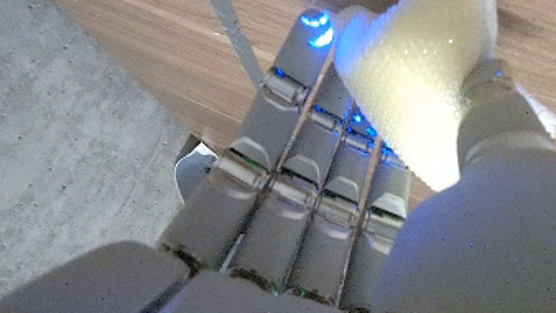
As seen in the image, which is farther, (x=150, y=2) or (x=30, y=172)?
(x=30, y=172)

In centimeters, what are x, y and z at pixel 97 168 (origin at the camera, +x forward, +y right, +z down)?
(53.5, -23.2, 1.9)

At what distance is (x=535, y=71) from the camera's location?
0.15 meters

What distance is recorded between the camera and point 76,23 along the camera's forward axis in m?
0.43

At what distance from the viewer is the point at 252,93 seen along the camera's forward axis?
35.3cm

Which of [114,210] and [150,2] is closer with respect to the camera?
[150,2]

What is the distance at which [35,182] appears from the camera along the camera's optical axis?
45.9 centimetres

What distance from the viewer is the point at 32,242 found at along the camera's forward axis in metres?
0.48

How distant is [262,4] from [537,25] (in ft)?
0.47

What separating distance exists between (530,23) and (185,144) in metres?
0.61

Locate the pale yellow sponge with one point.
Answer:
[418,40]

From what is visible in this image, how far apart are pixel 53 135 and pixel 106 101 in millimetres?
74

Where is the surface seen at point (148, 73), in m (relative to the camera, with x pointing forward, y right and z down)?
(0.463, -0.141, -0.083)

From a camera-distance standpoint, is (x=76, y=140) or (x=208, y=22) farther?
(x=76, y=140)

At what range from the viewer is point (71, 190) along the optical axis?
0.51m

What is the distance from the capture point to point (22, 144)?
1.413ft

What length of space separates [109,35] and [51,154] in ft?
0.49

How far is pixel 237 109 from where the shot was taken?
419mm
